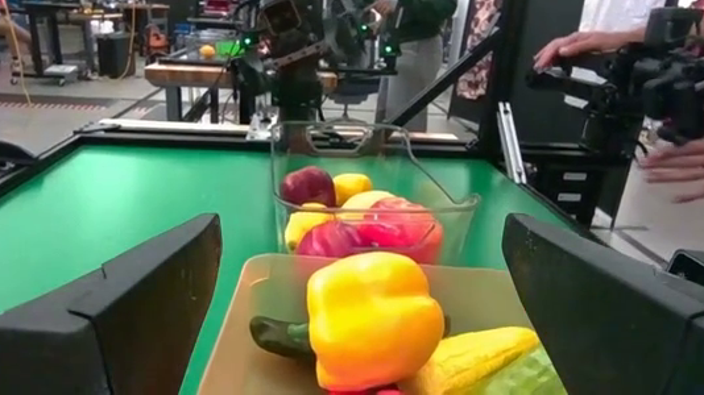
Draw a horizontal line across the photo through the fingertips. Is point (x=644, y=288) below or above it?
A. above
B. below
B

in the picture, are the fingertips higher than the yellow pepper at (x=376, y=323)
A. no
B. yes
B

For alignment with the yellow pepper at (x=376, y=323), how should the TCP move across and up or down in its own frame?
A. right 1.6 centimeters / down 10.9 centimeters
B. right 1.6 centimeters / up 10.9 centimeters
A

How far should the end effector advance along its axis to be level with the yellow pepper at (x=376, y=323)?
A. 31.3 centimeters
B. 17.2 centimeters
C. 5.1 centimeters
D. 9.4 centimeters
D

